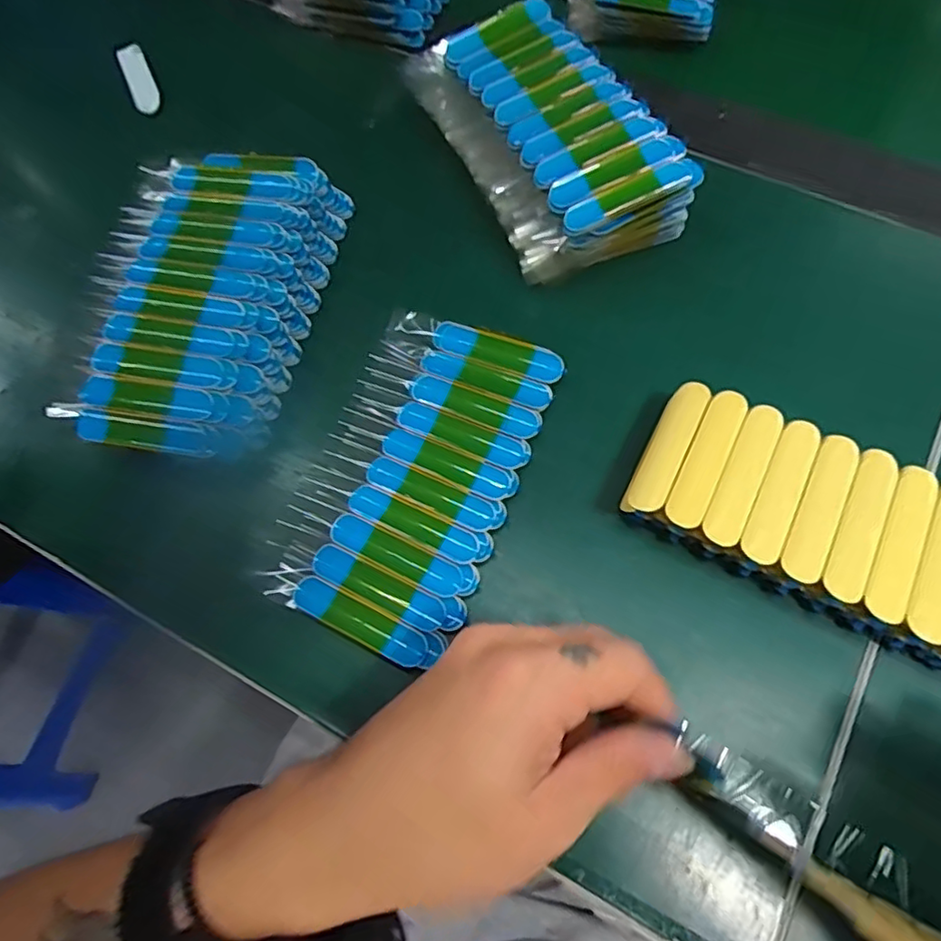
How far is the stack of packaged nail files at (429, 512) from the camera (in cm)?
28.2
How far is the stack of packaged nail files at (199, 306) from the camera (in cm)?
30.9
